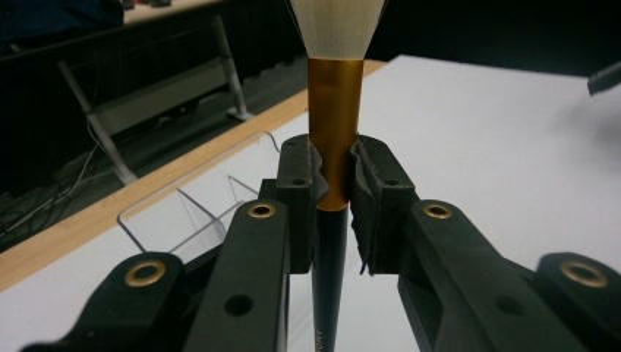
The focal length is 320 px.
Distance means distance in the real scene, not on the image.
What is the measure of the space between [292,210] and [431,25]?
1.378 m

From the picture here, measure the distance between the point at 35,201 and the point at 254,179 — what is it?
174.8 centimetres

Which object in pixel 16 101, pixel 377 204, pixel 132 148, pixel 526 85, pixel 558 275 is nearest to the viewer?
pixel 558 275

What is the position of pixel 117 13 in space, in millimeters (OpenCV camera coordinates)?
(-571, -481, 934)

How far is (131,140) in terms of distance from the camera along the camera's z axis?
1.920 meters

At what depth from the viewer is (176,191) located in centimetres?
23.0

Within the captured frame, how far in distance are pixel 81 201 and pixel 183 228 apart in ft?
5.401

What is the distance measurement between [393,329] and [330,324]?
104 mm

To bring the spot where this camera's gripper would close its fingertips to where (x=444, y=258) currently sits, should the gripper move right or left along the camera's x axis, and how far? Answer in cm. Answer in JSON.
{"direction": "right", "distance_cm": 2.1}

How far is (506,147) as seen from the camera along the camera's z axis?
1.251 feet

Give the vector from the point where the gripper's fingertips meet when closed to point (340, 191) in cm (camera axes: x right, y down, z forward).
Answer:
(0.6, 1.0, 0.5)

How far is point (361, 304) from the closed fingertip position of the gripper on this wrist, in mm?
173

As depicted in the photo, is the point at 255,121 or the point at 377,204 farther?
the point at 255,121

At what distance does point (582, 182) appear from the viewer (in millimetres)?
318

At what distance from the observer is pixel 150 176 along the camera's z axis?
46.0 centimetres

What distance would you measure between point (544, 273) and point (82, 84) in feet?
6.286

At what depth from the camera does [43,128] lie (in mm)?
1610

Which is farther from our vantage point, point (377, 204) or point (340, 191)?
point (340, 191)

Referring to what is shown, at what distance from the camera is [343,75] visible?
0.096 m

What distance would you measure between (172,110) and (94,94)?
0.539 metres

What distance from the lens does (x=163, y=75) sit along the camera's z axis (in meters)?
1.818

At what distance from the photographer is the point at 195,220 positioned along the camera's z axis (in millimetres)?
231

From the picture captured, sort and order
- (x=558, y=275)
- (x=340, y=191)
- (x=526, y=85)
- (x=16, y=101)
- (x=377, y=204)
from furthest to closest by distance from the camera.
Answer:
(x=16, y=101) → (x=526, y=85) → (x=340, y=191) → (x=377, y=204) → (x=558, y=275)

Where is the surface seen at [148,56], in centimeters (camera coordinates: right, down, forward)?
(-88.4, -65.3, 172.3)

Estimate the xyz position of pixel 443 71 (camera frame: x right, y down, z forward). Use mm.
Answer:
(243, -193, 582)

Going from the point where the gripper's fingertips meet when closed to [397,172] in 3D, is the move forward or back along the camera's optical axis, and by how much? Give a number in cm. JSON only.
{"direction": "back", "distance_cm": 1.9}

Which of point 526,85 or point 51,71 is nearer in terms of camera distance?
point 526,85
